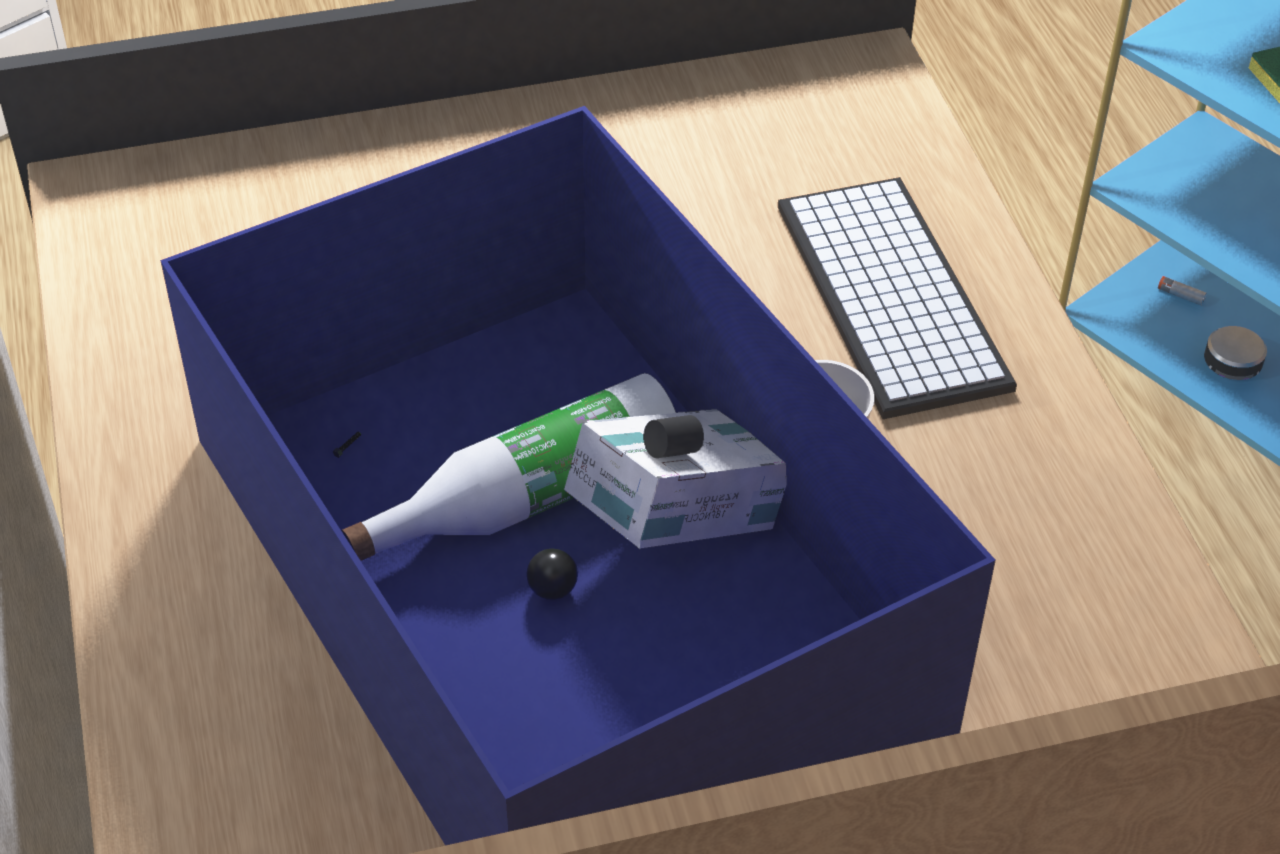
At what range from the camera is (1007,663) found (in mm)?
1733

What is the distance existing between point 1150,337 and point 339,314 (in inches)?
63.93

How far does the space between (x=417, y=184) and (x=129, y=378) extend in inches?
13.63

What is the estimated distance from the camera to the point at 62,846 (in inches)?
79.95

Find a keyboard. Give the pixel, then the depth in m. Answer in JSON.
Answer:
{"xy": [895, 298], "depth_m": 2.002}

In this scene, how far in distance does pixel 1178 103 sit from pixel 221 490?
2.19m

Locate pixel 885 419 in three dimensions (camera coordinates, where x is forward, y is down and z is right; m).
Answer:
(1.919, -0.007, 0.223)

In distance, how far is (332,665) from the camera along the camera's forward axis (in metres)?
1.73

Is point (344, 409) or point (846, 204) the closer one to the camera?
point (344, 409)

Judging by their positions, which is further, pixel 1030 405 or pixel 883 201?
pixel 883 201

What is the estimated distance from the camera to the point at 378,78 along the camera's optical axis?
7.179 feet

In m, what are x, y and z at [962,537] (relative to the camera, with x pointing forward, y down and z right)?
(1.546, 0.081, 0.236)

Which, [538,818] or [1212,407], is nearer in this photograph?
[538,818]

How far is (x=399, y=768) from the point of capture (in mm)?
1656

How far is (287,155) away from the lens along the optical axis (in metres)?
2.16

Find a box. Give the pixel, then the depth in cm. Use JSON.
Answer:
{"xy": [678, 485], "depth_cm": 169.6}

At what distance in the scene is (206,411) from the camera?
1807 mm

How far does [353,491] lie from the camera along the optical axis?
185.1cm

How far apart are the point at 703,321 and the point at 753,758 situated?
1.429ft
